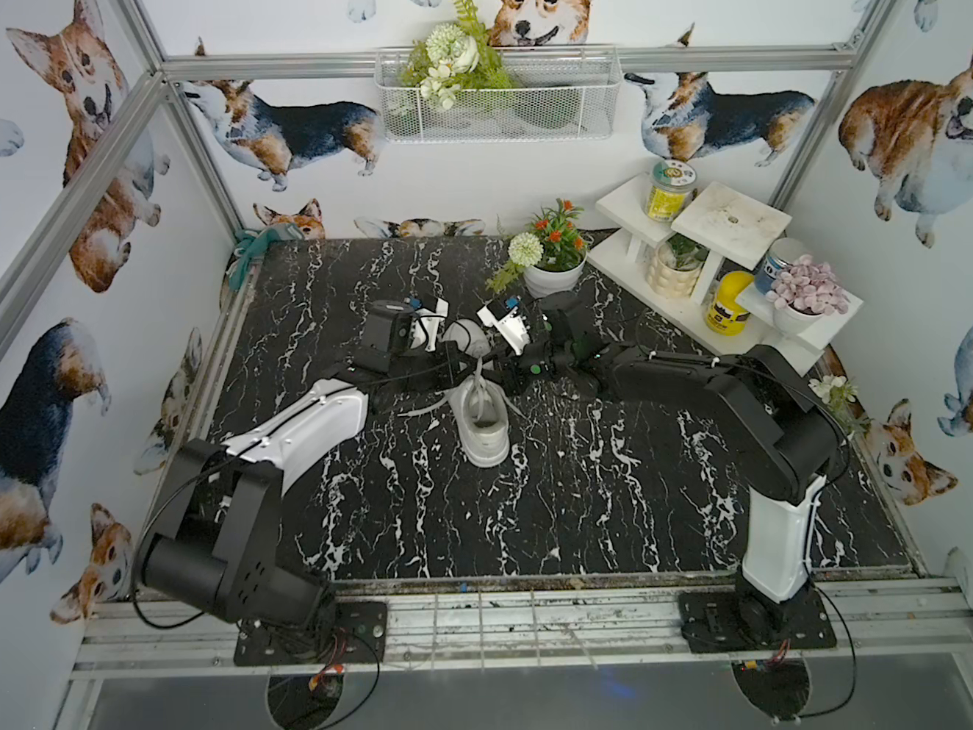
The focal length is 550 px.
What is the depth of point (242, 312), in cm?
113.7
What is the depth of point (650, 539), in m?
0.831
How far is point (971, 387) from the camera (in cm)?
76.3
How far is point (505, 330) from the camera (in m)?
0.836
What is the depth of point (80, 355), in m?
0.747
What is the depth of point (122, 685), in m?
0.733
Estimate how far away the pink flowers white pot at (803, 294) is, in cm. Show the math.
Real size ~ 9.9 cm
Edges: (788, 265), (818, 324)
Apparent size = sqrt((818 - 788)**2 + (324 - 265)**2) = 66 px
Depth = focal length * real size / apparent size = 550 * 9.9 / 66 = 82.5 cm
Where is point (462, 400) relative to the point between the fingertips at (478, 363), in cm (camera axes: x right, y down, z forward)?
-2.5, 6.1, 1.1
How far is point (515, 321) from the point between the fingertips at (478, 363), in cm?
9.6
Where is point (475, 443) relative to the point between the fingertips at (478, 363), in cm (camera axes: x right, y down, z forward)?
-0.4, 11.9, -3.0
